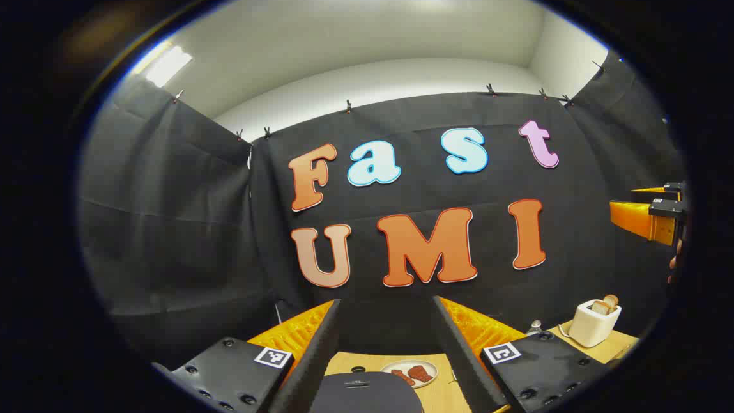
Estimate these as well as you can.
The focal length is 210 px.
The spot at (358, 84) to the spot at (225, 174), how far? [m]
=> 1.609 m
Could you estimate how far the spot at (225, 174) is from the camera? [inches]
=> 35.3 in
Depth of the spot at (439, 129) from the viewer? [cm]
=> 83.9 cm
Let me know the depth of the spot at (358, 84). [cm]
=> 174.1 cm
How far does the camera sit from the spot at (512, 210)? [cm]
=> 64.5 cm
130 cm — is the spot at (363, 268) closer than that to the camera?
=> yes
